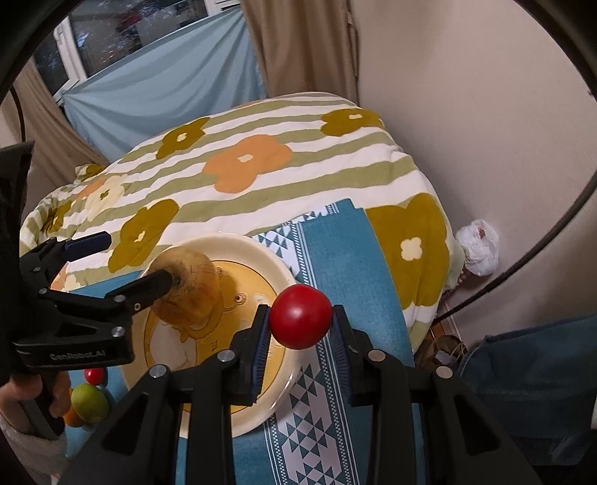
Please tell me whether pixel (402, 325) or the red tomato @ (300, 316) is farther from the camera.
It's pixel (402, 325).
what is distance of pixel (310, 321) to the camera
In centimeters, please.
Estimated at 10.1 centimeters.
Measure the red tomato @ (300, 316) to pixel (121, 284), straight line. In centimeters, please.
About 30.7 centimeters, straight-line.
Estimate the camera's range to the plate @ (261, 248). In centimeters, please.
I'd estimate 21.0 centimeters.
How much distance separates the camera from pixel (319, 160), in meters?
Its depth is about 0.609 meters.
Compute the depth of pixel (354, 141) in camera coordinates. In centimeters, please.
61.8 centimeters or so.
